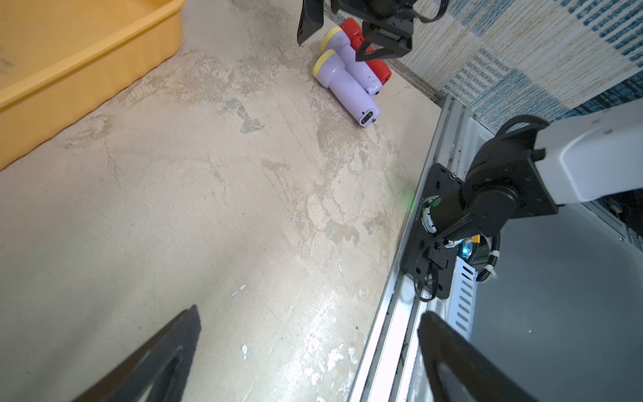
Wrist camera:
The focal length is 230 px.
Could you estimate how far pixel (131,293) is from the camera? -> Approx. 19.3 cm
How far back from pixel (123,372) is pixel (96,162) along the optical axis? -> Approx. 15.5 cm
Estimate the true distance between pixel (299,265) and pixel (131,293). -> Approx. 15.3 cm
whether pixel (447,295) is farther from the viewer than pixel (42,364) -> Yes
